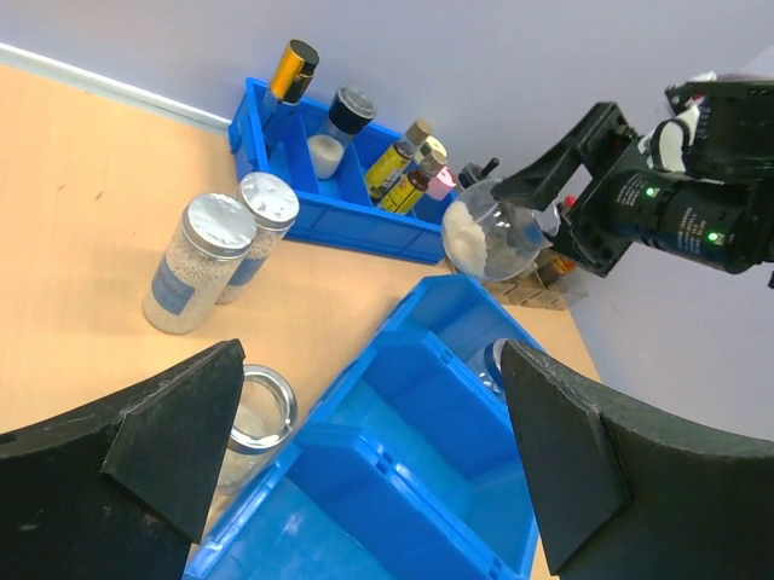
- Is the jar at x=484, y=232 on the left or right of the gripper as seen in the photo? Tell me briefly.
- Horizontally, the jar at x=484, y=232 is offset from the gripper to the right.
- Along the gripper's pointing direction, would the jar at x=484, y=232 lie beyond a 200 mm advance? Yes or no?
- Yes.
